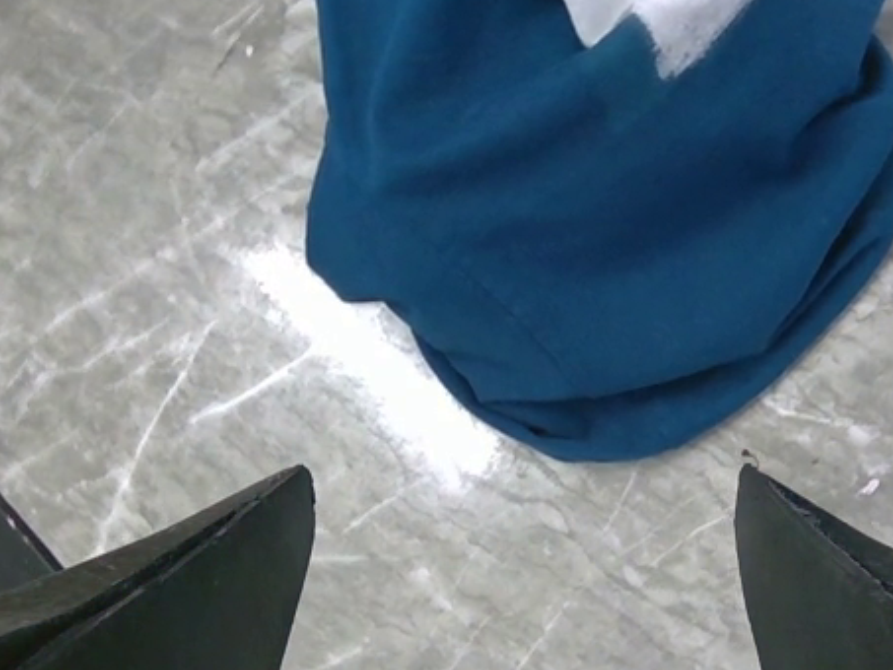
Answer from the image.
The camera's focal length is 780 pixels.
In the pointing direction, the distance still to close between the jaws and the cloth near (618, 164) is 13.0 cm.
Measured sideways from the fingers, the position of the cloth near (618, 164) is 2.7 cm to the right.
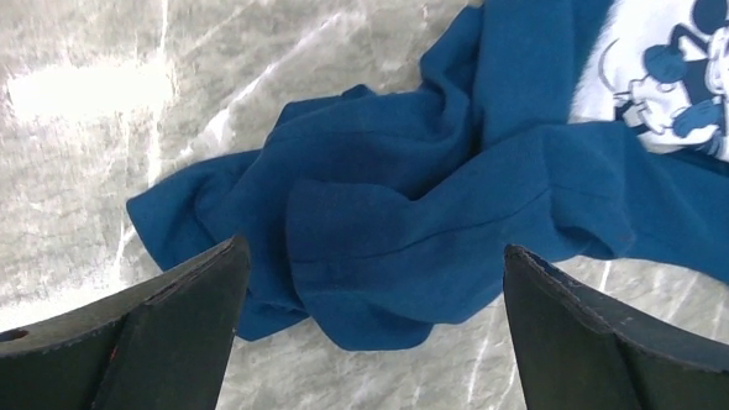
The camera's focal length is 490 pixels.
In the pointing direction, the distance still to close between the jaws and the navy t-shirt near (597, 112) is 13.2 cm.
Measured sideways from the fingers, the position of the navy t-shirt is 12.1 cm to the right.
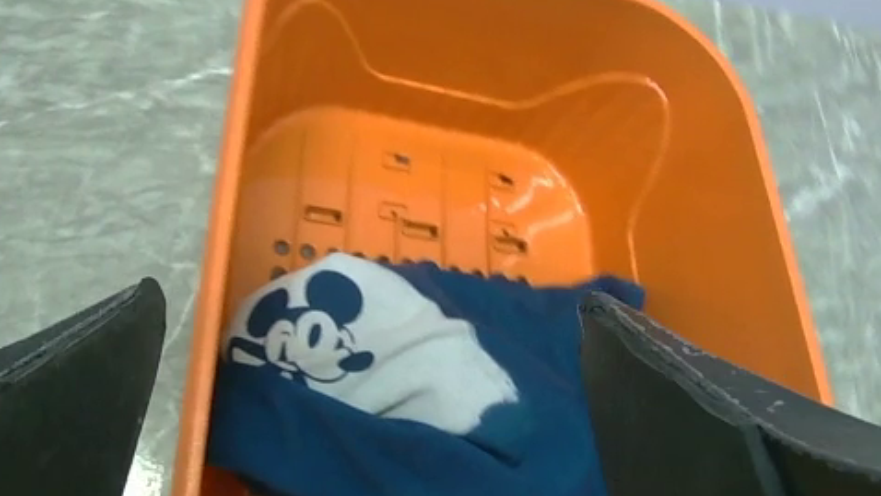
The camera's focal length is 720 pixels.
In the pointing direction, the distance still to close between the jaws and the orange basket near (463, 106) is 28.1 cm.
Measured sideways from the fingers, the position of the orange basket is 4.6 cm to the right.
